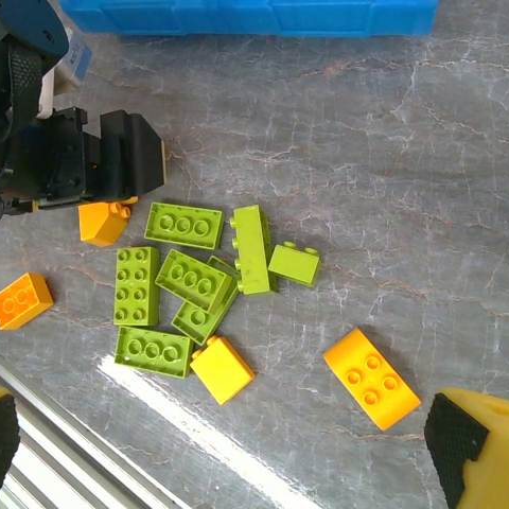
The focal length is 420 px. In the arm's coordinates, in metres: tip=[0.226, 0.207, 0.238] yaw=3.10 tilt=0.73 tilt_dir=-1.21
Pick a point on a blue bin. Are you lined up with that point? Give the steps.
Blue bin: pixel (296, 18)
Going straight down, the gripper lands at: (321, 358)
Gap right in the image: about -0.001 m
Gap up in the image: about 0.249 m
Image right, in the arm's axes = (cos(yaw), sin(yaw)) = (cos(3.10), sin(3.10)) = (-0.999, 0.042)
Image up, in the arm's axes = (-sin(yaw), cos(yaw)) = (-0.042, -0.999)
Move = gap right * image right + gap up * image up = -0.001 * (-0.999, 0.042) + 0.249 * (-0.042, -0.999) = (-0.009, -0.249) m
New position = tip + move = (0.226, 0.207) + (-0.009, -0.249) = (0.217, -0.042) m
Length of the move = sqrt((-0.009)^2 + (-0.249)^2) = 0.249 m
Lined up (within 0.02 m)? 0.249 >= 0.02, so no
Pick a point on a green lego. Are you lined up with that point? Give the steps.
Green lego: pixel (190, 227)
Going straight down, the gripper lands at: (321, 358)
Gap right in the image: about -0.098 m
Gap up in the image: about 0.103 m
Image right, in the arm's axes = (cos(yaw), sin(yaw)) = (cos(3.10), sin(3.10)) = (-0.999, 0.042)
Image up, in the arm's axes = (-sin(yaw), cos(yaw)) = (-0.042, -0.999)
Move = gap right * image right + gap up * image up = -0.098 * (-0.999, 0.042) + 0.103 * (-0.042, -0.999) = (0.094, -0.107) m
New position = tip + move = (0.226, 0.207) + (0.094, -0.107) = (0.320, 0.100) m
Length of the move = sqrt(0.094^2 + (-0.107)^2) = 0.142 m
Lined up (within 0.02 m)? 0.142 >= 0.02, so no
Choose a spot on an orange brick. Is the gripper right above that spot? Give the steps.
Orange brick: pixel (374, 384)
Going straight down, the gripper lands at: (321, 358)
Gap right in the image: about 0.036 m
Gap up in the image: about -0.016 m
Image right, in the arm's axes = (cos(yaw), sin(yaw)) = (cos(3.10), sin(3.10)) = (-0.999, 0.042)
Image up, in the arm's axes = (-sin(yaw), cos(yaw)) = (-0.042, -0.999)
Move = gap right * image right + gap up * image up = 0.036 * (-0.999, 0.042) + (-0.016) * (-0.042, -0.999) = (-0.035, 0.017) m
New position = tip + move = (0.226, 0.207) + (-0.035, 0.017) = (0.191, 0.224) m
Length of the move = sqrt((-0.035)^2 + 0.017^2) = 0.039 m
Lined up (within 0.02 m)? 0.039 >= 0.02, so no
